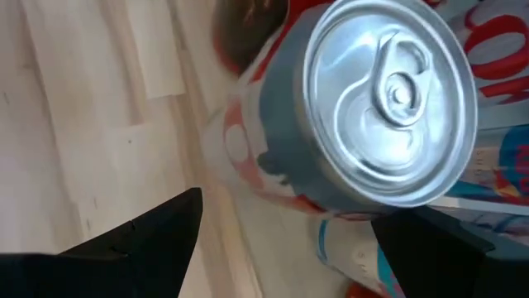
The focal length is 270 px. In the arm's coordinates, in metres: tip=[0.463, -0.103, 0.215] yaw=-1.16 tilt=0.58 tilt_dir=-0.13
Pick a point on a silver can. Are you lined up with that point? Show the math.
Silver can: pixel (340, 132)
Spot straight below the gripper: (288, 196)
Offset right in the image: about -0.007 m, after correcting for the viewing angle (in raw pixels, the point is right of the landing spot)
Offset up in the image: about 0.016 m
Image right, in the arm's axes = (cos(yaw), sin(yaw)) = (cos(-1.16), sin(-1.16)) = (0.399, -0.917)
Image up, in the arm's axes = (-sin(yaw), cos(yaw)) = (0.917, 0.399)
Move = offset right * image right + offset up * image up = -0.007 * (0.399, -0.917) + 0.016 * (0.917, 0.399) = (0.012, 0.013) m
Target = tip + move = (0.463, -0.103) + (0.012, 0.013) = (0.475, -0.090) m
Distance to move = sqrt(0.012^2 + 0.013^2) = 0.018 m
Lined up (within 0.02 m)? 0.018 < 0.02, so yes
